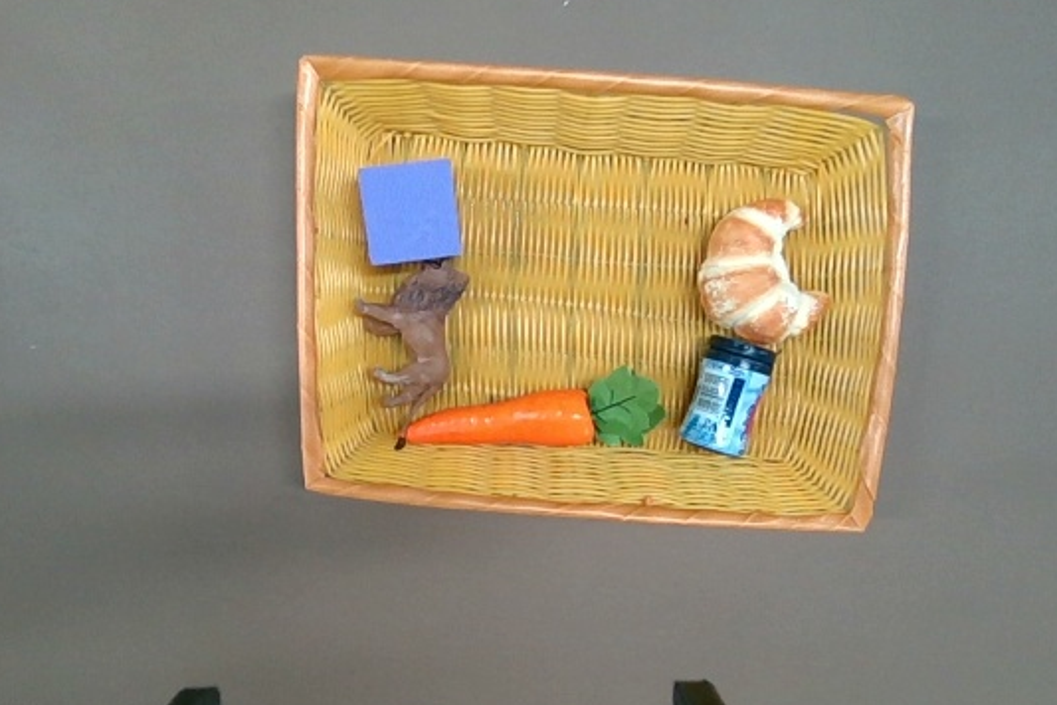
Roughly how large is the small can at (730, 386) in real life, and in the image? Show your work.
Real span ≈ 7.8 cm
Edge pixels: (709, 449), (745, 342)
Span in pixels = sqrt((745 - 709)^2 + (449 - 342)^2) = 113 px
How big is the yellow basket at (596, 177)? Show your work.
Real span ≈ 39.3 cm
Edge pixels: (300, 276), (899, 314)
Span in pixels = sqrt((899 - 300)^2 + (314 - 276)^2) = 600 px
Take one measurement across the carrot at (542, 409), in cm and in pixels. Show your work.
Real span ≈ 16.2 cm
Edge pixels: (435, 412), (659, 406)
Span in pixels = sqrt((659 - 435)^2 + (412 - 406)^2) = 224 px
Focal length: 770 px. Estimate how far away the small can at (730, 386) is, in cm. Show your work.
Depth = focal length * real span / span in pixels = 770 * 7.8 / 113 = 53.2 cm
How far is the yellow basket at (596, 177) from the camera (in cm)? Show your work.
Depth = focal length * real span / span in pixels = 770 * 39.3 / 600 = 50.4 cm
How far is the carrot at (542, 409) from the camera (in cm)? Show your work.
Depth = focal length * real span / span in pixels = 770 * 16.2 / 224 = 55.7 cm
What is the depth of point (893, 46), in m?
0.534
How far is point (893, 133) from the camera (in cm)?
48.4
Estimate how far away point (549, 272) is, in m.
0.556
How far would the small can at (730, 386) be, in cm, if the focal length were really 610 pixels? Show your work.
Depth = focal length * real span / span in pixels = 610 * 7.8 / 113 = 42.1 cm
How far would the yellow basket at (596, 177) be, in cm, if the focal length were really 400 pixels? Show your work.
Depth = focal length * real span / span in pixels = 400 * 39.3 / 600 = 26.2 cm
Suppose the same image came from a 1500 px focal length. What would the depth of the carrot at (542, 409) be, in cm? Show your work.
Depth = focal length * real span / span in pixels = 1500 * 16.2 / 224 = 108.5 cm
